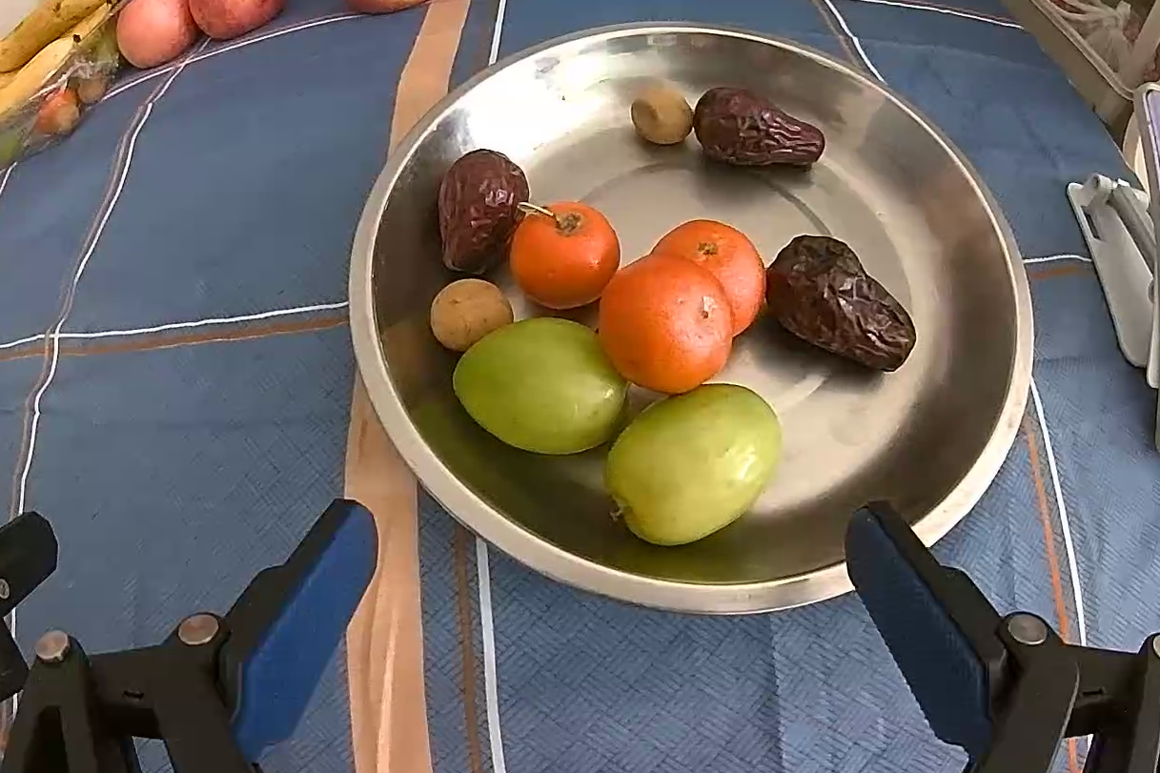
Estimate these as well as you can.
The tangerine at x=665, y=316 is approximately 1.3 inches in width.
